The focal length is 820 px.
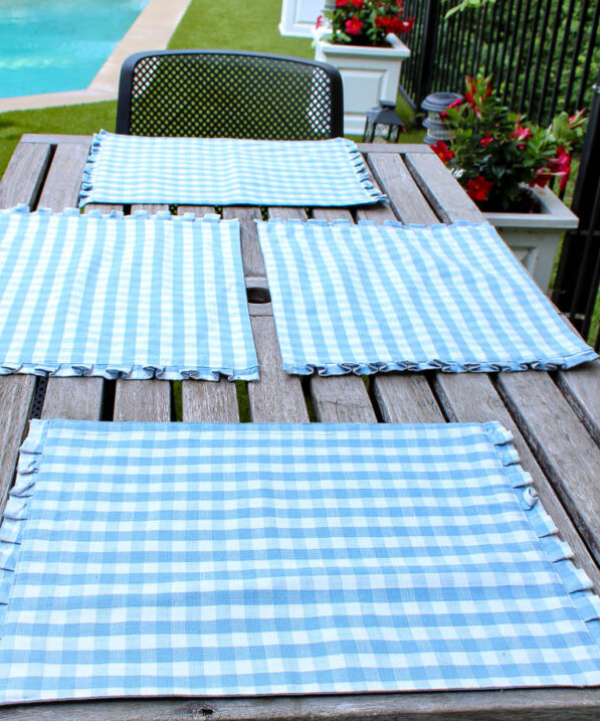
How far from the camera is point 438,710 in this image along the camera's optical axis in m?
0.69

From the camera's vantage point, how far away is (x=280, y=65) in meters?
2.40

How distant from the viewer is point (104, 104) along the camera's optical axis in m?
4.57

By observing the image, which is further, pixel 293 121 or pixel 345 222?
pixel 293 121

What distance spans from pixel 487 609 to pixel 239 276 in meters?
0.75

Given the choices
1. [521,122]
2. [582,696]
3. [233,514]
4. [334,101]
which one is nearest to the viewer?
[582,696]

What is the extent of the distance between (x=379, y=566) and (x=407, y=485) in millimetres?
144

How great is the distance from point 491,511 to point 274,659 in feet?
1.05

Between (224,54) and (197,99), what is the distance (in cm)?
15

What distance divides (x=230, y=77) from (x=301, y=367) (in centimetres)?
155

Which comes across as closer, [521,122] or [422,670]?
[422,670]

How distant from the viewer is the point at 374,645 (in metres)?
0.73

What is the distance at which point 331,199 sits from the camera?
170cm

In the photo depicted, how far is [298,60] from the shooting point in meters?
2.39

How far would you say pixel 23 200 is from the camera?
5.19 ft

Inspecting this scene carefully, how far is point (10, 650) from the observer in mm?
701

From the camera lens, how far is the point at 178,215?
1571mm

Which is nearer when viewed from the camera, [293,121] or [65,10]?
[293,121]

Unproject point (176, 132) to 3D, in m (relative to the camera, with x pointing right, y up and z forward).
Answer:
(-0.37, 0.69, 2.42)

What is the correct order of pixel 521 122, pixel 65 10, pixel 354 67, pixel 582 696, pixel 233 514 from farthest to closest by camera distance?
1. pixel 65 10
2. pixel 354 67
3. pixel 521 122
4. pixel 233 514
5. pixel 582 696

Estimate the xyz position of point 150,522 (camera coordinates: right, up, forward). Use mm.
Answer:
(-155, -167, 846)

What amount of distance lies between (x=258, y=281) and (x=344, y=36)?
3445 mm

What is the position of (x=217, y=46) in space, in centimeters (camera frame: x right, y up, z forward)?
(-61, 232, 594)
